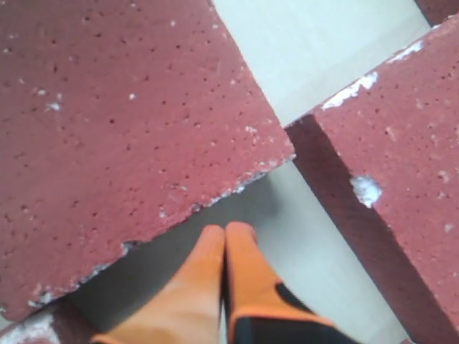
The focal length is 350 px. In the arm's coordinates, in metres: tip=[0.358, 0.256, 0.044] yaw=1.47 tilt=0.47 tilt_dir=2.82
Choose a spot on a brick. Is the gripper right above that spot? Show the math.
Brick: pixel (138, 118)
Going straight down, the gripper lands at: (221, 244)
Offset right in the picture ≈ -0.033 m
Offset up in the picture ≈ 0.047 m
Picture right, in the arm's axes = (cos(yaw), sin(yaw)) = (cos(1.47), sin(1.47)) = (0.101, 0.995)
Picture up, in the arm's axes = (-sin(yaw), cos(yaw)) = (-0.995, 0.101)
Move = offset right × picture right + offset up × picture up = -0.033 × (0.101, 0.995) + 0.047 × (-0.995, 0.101) = (-0.050, -0.028) m
Goal = tip + move = (0.358, 0.256) + (-0.050, -0.028) = (0.308, 0.228) m
Distance to move = √((-0.050)² + (-0.028)²) = 0.057 m
Lined up (within 0.02 m)? 0.057 ≥ 0.02, so no
